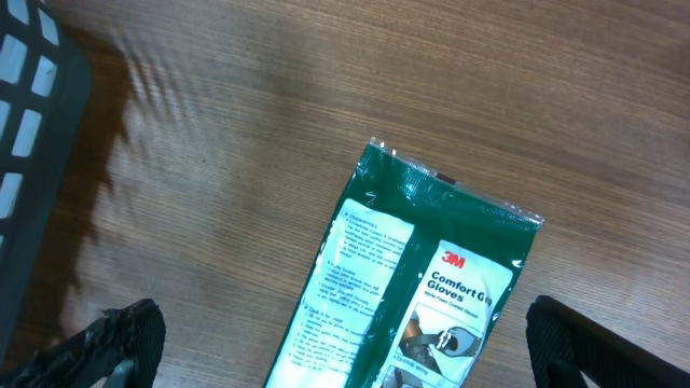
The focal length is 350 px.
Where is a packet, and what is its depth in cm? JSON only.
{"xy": [427, 243], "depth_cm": 24.2}
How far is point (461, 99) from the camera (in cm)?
26.2
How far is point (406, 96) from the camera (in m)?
0.26
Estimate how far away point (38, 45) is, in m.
0.19
